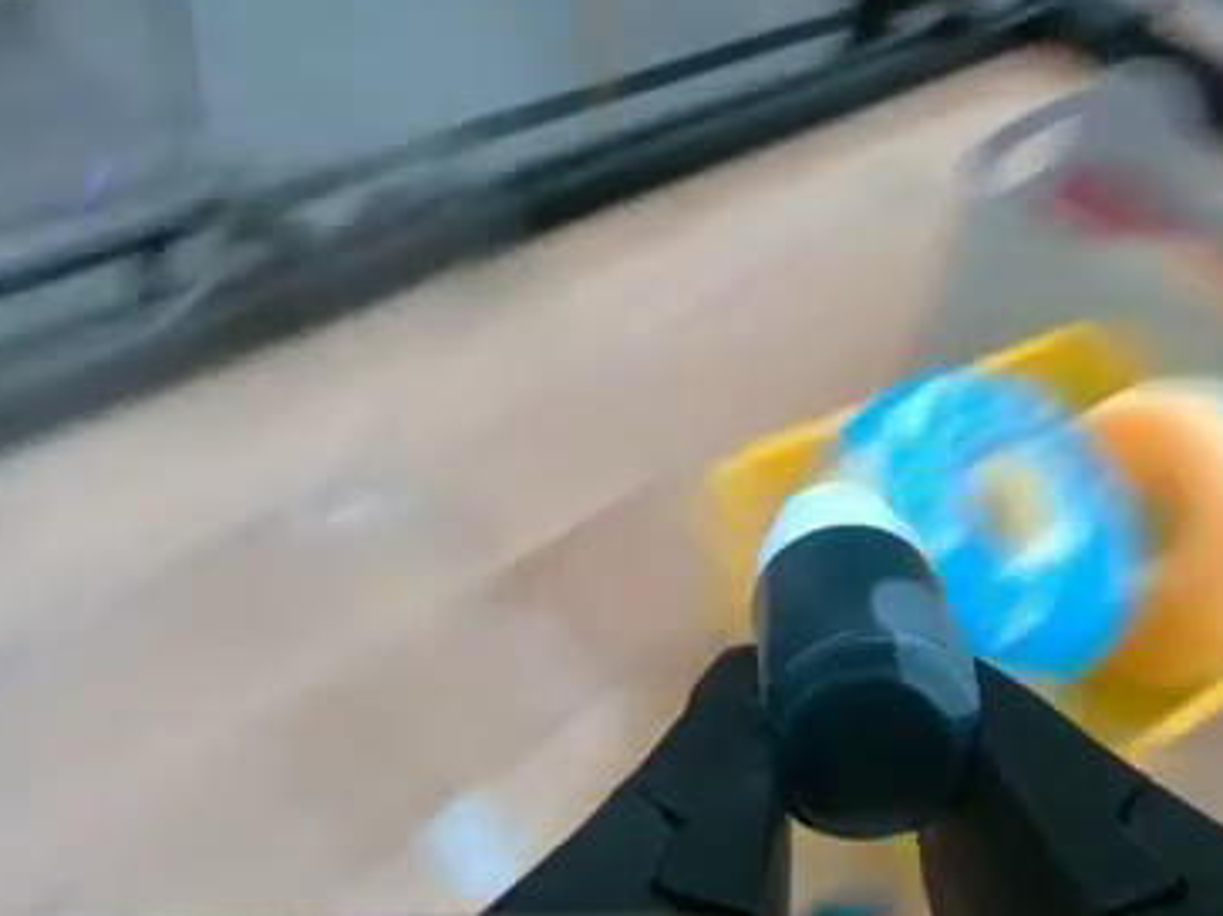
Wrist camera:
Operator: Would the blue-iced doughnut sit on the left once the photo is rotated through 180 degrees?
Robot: yes
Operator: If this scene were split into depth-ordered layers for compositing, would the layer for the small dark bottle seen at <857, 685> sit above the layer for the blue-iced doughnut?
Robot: yes
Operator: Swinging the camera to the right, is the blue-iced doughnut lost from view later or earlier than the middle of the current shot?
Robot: later
